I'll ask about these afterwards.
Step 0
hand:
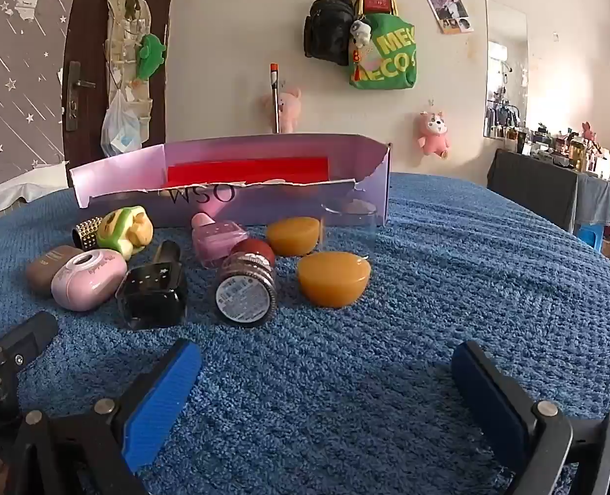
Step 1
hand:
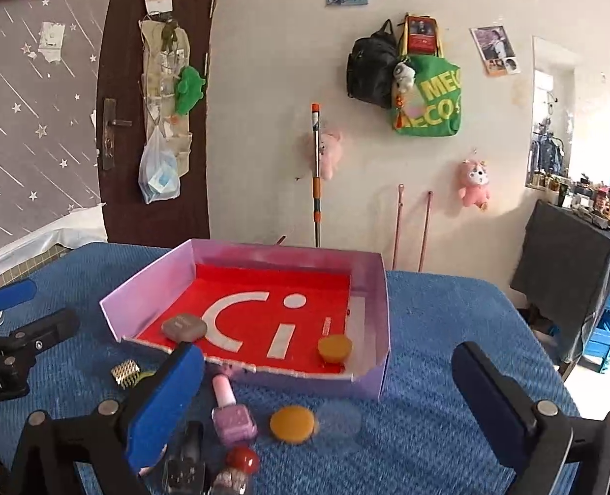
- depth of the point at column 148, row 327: 358 millimeters.
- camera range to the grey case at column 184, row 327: 334 millimeters.
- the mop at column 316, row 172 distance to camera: 1365 millimeters.
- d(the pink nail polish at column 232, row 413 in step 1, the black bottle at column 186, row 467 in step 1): 67 millimeters.
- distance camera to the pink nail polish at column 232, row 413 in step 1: 226 millimeters.
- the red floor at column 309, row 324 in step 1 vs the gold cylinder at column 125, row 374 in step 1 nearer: The gold cylinder.
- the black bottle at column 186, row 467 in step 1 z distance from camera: 169 millimeters.
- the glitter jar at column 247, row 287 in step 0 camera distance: 130 millimeters.
